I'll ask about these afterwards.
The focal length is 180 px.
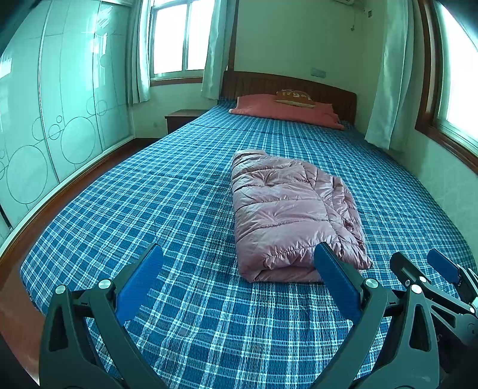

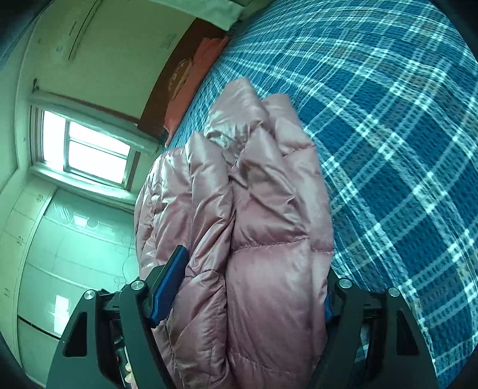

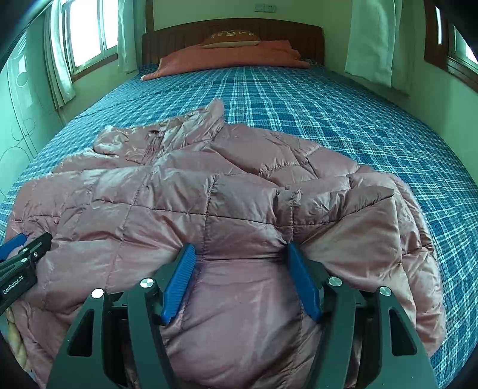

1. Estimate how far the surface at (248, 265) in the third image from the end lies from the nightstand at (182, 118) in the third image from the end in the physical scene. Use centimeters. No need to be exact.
I'd say 163 cm.
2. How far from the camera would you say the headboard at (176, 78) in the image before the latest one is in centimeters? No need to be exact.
About 121 cm.
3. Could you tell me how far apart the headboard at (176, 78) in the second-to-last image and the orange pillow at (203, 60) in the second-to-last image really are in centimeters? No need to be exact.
Roughly 27 cm in a straight line.
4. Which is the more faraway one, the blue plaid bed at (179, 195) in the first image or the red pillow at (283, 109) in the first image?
That's the red pillow.
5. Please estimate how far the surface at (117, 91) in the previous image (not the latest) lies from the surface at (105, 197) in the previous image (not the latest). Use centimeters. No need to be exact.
My estimate is 148 cm.
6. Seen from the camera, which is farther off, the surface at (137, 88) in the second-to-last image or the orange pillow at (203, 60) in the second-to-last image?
It's the surface at (137, 88) in the second-to-last image.
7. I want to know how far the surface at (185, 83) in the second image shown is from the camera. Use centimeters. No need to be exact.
About 123 cm from the camera.
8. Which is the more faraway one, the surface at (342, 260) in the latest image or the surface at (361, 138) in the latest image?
That's the surface at (361, 138) in the latest image.
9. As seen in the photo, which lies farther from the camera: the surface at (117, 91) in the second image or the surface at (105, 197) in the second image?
The surface at (105, 197) in the second image, by depth.
